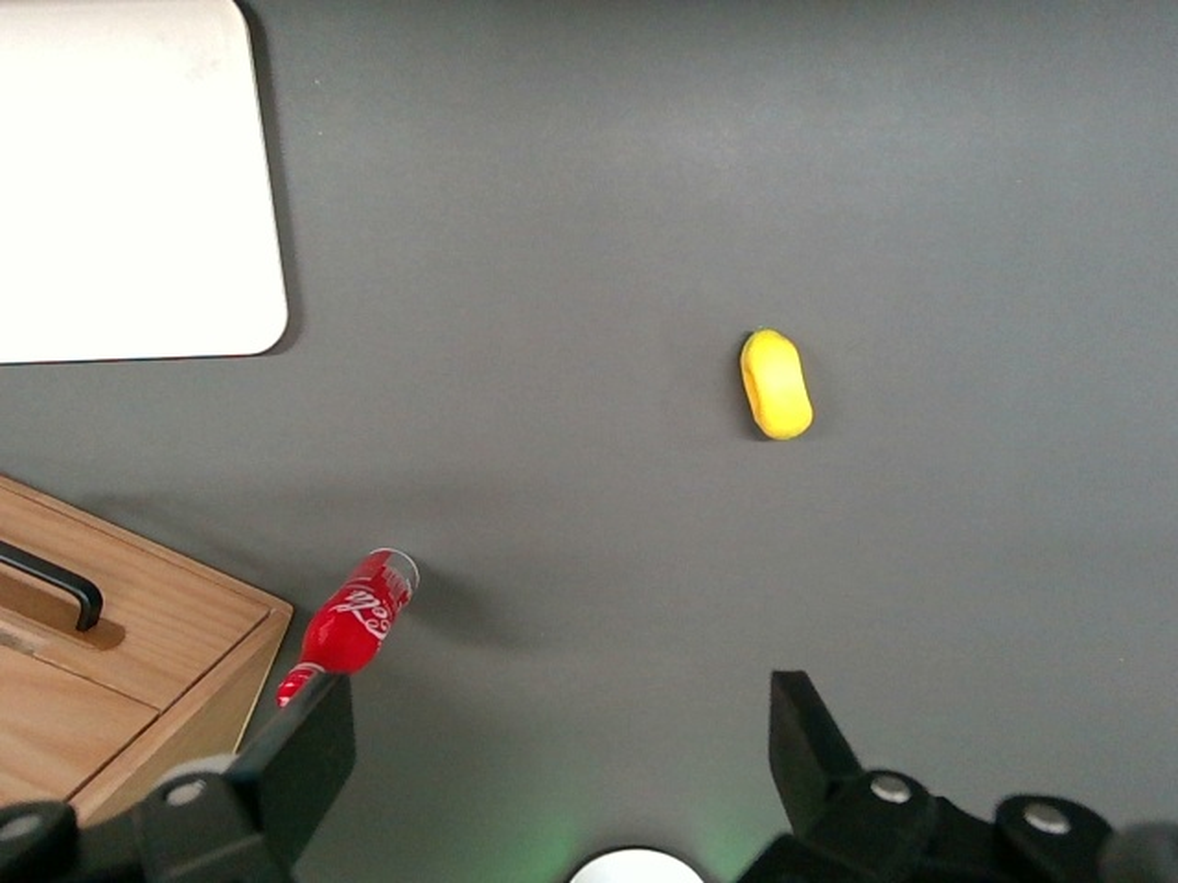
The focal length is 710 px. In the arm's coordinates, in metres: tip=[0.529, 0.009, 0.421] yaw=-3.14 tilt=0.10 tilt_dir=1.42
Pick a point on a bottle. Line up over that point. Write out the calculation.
Bottle: at (350, 626)
Where the gripper would land: (594, 389)
Offset right in the image ≈ -0.174 m
Offset up in the image ≈ -0.150 m
Image right, in the arm's axes = (cos(yaw), sin(yaw)) = (cos(-3.14), sin(-3.14)) = (-1.000, -0.002)
Image up, in the arm's axes = (-sin(yaw), cos(yaw)) = (0.002, -1.000)
Move = offset right * image right + offset up * image up = -0.174 * (-1.000, -0.002) + (-0.150) * (0.002, -1.000) = (0.174, 0.150) m
Target = tip + move = (0.529, 0.009) + (0.174, 0.150) = (0.703, 0.159) m
Distance to move = sqrt(0.174^2 + 0.150^2) = 0.230 m
Lined up to begin with (within 0.02 m)? 0.230 >= 0.02, so no
